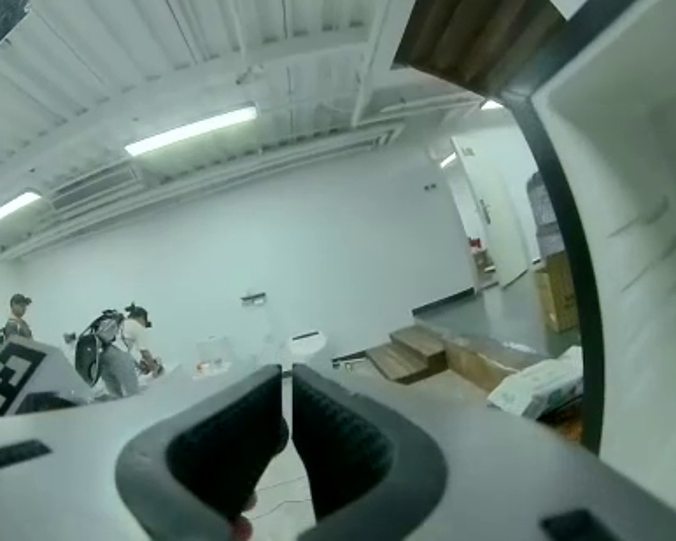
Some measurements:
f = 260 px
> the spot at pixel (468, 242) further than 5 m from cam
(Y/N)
N.
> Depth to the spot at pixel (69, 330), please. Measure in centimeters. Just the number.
267.8
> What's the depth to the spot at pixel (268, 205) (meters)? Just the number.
3.199
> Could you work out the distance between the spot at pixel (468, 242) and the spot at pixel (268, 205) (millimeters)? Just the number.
2704
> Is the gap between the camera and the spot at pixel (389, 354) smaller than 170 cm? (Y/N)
N.
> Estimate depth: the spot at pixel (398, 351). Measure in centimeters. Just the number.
288.4
